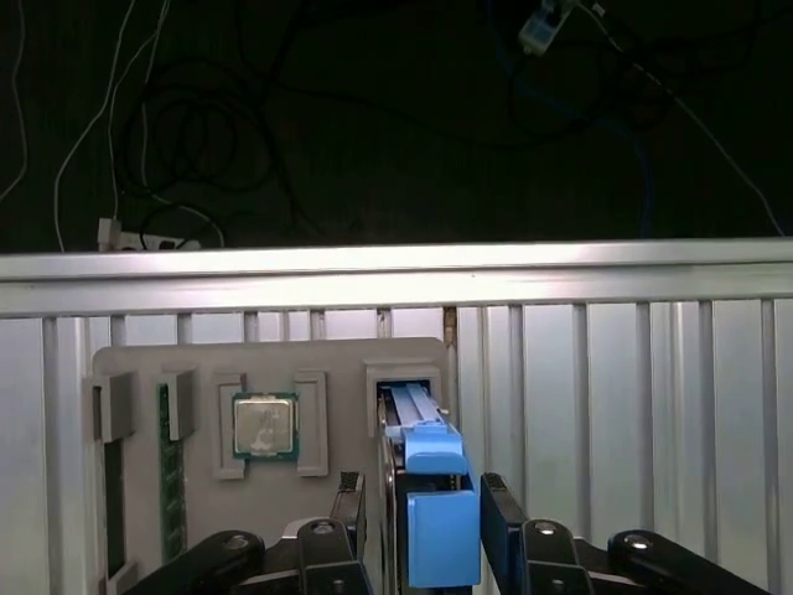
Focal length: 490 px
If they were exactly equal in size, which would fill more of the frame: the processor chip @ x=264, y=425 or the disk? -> the disk
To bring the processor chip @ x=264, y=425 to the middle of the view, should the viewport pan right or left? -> left
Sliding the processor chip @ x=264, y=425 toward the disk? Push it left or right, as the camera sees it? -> right
